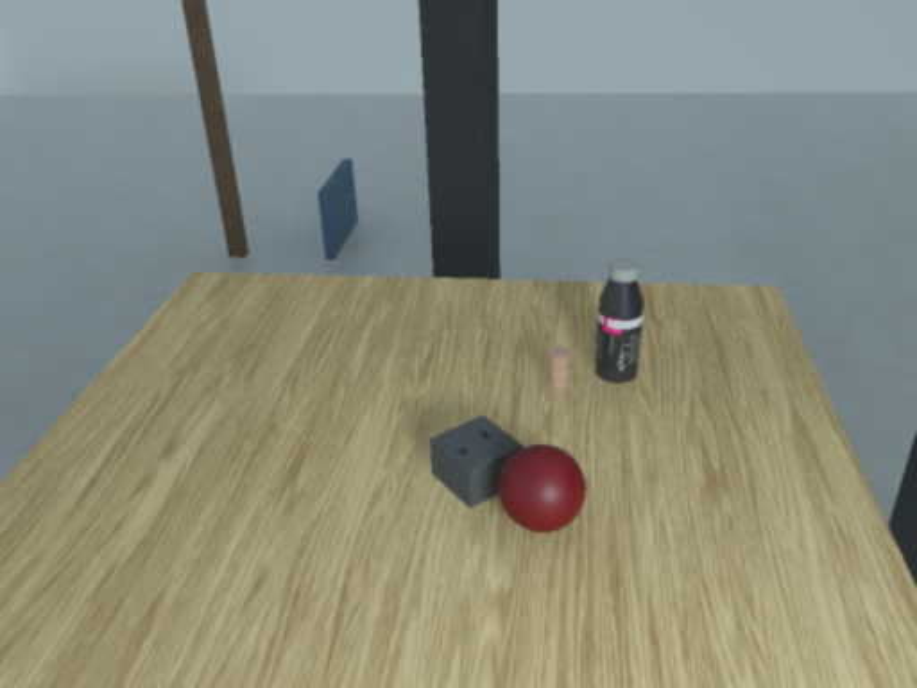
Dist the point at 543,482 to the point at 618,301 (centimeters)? 26
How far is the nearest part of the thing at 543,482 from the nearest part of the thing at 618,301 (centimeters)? 20
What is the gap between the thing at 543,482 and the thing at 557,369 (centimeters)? 17
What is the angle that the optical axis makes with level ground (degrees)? 30
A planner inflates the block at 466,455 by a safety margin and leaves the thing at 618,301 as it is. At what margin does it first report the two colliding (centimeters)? 18
